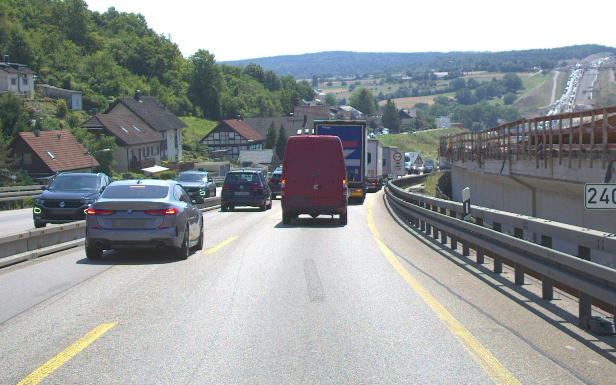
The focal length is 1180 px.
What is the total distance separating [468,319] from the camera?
12.6 metres

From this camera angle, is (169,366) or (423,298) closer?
(169,366)

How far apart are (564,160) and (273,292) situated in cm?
2984

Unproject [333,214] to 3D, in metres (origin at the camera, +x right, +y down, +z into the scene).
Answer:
(0.74, 0.63, 33.76)

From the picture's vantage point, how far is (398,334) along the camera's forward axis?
448 inches

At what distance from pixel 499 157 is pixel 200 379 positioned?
5308 cm

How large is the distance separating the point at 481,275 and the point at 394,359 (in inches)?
328

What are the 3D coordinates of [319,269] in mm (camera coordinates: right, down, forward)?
(175, 1228, 18912)

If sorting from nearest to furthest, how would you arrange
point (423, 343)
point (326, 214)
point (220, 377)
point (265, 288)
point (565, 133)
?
point (220, 377) → point (423, 343) → point (265, 288) → point (326, 214) → point (565, 133)

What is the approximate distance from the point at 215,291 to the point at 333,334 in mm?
4379

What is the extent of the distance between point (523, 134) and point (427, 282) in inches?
1451

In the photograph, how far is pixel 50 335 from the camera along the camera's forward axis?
443 inches

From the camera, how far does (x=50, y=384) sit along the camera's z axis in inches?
341

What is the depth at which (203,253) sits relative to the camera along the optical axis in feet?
74.1

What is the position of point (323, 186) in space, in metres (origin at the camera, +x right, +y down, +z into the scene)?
(0.44, -0.18, 33.97)

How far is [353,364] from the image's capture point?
9.61m

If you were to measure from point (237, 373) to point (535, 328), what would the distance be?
3.96 metres

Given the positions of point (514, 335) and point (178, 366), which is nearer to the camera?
point (178, 366)

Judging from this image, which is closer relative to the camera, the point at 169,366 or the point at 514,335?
the point at 169,366

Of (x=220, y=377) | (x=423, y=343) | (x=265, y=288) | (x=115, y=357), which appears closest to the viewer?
(x=220, y=377)

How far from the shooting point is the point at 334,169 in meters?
34.0

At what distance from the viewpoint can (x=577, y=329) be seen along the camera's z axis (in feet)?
39.1

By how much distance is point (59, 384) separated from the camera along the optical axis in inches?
340
